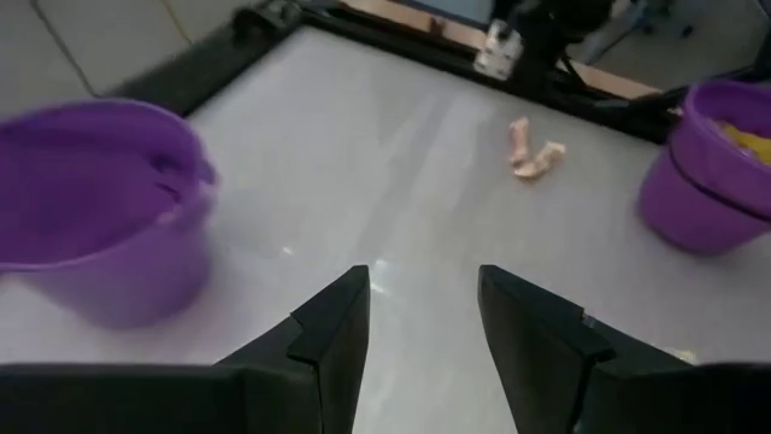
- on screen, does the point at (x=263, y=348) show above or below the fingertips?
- below
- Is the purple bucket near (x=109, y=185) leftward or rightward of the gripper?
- left
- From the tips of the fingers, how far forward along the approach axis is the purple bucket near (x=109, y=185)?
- 217 mm
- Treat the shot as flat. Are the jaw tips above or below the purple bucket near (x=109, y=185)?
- below
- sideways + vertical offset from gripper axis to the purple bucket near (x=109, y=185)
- 246 mm left; 27 mm down
